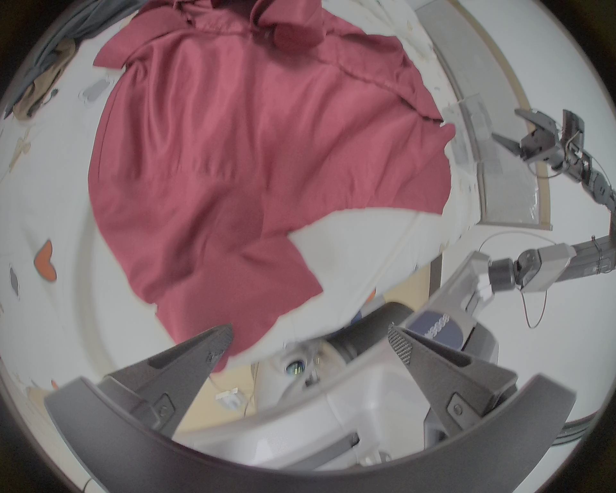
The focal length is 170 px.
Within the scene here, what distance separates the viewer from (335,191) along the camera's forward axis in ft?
0.545

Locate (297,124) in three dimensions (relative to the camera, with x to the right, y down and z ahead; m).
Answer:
(-0.011, -0.124, 0.144)

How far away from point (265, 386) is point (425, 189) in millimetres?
548

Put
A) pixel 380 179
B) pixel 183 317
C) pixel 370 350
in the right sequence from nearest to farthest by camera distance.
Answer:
pixel 183 317 < pixel 370 350 < pixel 380 179

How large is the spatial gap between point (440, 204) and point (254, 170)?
381 millimetres

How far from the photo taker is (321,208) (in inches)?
6.12

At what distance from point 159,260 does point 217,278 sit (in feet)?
0.162

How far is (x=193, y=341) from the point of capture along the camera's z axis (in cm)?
6.1

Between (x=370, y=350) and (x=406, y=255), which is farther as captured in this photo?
(x=406, y=255)

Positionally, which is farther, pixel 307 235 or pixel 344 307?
pixel 344 307

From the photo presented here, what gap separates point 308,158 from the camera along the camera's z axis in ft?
0.474

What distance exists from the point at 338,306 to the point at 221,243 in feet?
0.535

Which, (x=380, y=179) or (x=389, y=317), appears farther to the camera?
(x=389, y=317)

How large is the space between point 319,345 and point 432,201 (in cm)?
35.0

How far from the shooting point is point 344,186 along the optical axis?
174mm

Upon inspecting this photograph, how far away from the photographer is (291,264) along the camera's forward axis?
12.5cm

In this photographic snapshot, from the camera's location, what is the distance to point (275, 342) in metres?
0.177

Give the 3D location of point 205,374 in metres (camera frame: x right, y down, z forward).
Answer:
(-0.050, 0.062, 0.060)

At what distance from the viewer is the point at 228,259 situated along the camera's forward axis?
0.336 feet

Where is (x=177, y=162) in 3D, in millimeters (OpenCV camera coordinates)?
(-111, -72, 109)

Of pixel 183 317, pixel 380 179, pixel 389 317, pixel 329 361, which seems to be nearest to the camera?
pixel 183 317

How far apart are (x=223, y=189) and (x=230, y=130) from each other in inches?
2.15

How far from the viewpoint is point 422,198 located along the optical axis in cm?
26.3
